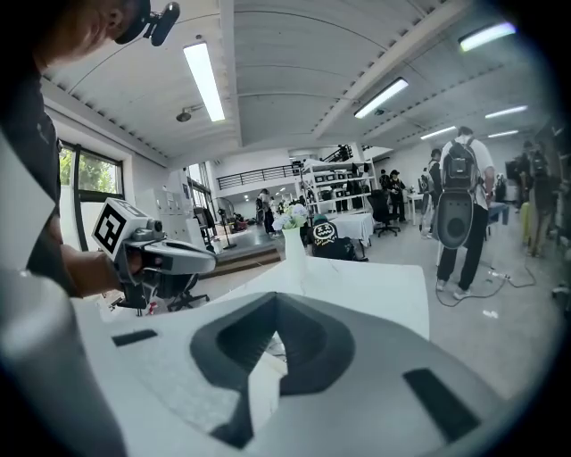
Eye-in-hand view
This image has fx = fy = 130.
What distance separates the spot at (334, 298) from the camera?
Estimated at 40.7 cm.
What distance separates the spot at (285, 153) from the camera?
Estimated at 413.3 cm.
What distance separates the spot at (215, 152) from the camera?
Estimated at 268.0 cm.
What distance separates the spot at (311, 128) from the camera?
Estimated at 283.7 cm.
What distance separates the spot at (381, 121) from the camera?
Estimated at 256.5 cm.
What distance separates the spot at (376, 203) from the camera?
Estimated at 290.7 cm.
